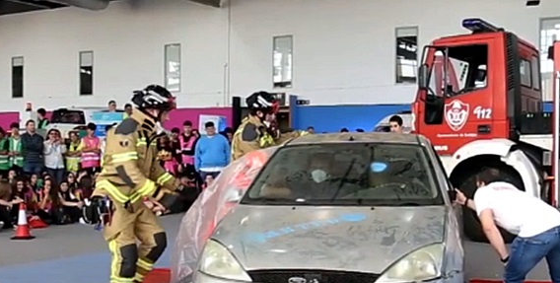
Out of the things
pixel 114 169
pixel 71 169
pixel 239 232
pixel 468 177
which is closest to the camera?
pixel 239 232

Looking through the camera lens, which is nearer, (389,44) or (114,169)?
(114,169)

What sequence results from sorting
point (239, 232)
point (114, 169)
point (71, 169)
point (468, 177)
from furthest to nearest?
point (71, 169)
point (468, 177)
point (114, 169)
point (239, 232)

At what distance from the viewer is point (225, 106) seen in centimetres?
1846

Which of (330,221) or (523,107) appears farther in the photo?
(523,107)

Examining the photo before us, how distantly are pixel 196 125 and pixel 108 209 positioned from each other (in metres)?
13.3

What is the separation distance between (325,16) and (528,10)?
15.6 ft

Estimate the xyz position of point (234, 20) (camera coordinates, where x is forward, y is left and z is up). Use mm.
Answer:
(18407, 1212, 3202)

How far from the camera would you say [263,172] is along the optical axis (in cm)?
512

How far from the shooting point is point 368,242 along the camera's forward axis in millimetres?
3899

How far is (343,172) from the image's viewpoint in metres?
4.98

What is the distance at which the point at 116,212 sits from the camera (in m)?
5.09

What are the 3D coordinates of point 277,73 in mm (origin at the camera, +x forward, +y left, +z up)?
(17799, 63, 1740)

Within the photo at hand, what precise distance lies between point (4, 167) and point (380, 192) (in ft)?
35.8

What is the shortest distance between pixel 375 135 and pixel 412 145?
36 cm

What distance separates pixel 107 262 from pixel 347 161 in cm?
405

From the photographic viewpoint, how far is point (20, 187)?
12.2 meters

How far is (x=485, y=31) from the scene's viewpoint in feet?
29.0

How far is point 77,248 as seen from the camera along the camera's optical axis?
9124 mm

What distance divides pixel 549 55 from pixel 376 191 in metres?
5.66

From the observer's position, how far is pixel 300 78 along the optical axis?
1737 centimetres

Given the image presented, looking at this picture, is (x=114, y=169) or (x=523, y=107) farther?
(x=523, y=107)

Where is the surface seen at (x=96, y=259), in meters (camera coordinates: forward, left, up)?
(8.22, 2.19, -1.41)
